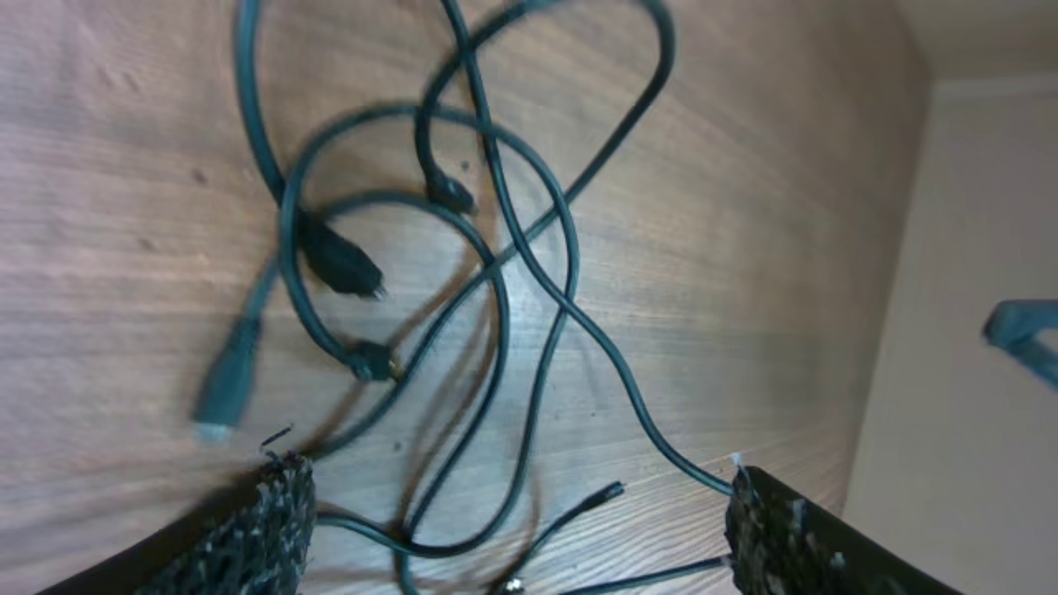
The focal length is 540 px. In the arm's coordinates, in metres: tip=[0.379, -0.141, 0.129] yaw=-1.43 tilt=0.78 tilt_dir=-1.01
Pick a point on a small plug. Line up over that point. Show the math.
Small plug: at (225, 389)
Where the gripper would land: (269, 337)
Gap right in the image ≈ -0.017 m
Gap up in the image ≈ -0.016 m
Image right, in the arm's axes = (cos(yaw), sin(yaw)) = (cos(-1.43), sin(-1.43)) = (0.140, -0.990)
Image up, in the arm's axes = (-sin(yaw), cos(yaw)) = (0.990, 0.140)
Move = gap right · image right + gap up · image up = -0.017 · (0.140, -0.990) + (-0.016) · (0.990, 0.140) = (-0.018, 0.015) m
New position = tip + move = (0.379, -0.141) + (-0.018, 0.015) = (0.361, -0.126) m
Distance to move = √((-0.018)² + 0.015²) = 0.023 m
Lined up already (within 0.02 m)? 0.023 ≥ 0.02, so no
